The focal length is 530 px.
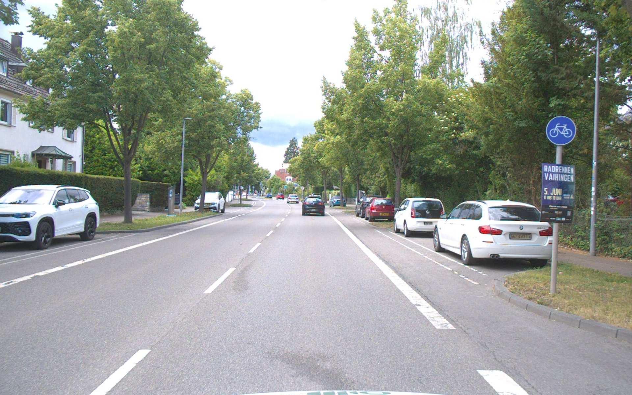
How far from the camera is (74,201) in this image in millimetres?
16816

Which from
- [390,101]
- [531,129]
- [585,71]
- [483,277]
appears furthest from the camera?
[390,101]

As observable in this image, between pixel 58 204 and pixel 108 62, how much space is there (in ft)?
20.1

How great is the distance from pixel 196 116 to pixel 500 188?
20428mm

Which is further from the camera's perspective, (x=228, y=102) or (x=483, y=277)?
(x=228, y=102)

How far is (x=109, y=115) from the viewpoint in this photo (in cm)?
2159

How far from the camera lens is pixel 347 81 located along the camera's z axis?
25.6 m

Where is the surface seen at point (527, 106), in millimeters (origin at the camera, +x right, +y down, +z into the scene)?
(6140, -2483, 15825)

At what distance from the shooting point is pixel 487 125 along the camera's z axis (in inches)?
753

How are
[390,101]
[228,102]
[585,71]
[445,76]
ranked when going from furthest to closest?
[228,102], [445,76], [390,101], [585,71]

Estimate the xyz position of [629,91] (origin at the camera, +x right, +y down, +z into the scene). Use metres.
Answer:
(8.79, -2.80, 15.17)

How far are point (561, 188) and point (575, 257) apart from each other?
153 inches

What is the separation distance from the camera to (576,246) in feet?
50.3

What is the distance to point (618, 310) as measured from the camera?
6607mm

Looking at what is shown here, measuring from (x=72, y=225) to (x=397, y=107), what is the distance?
14.0 meters

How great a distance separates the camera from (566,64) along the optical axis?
588 inches

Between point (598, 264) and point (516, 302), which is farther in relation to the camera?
point (598, 264)

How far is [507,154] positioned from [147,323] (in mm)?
16743

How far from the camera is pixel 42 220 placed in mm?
14127

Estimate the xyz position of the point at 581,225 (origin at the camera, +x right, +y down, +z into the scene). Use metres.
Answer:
(7.50, 0.87, 15.34)

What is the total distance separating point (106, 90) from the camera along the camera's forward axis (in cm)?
2051

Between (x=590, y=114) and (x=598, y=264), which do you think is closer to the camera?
(x=598, y=264)

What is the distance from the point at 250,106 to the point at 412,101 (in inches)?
650
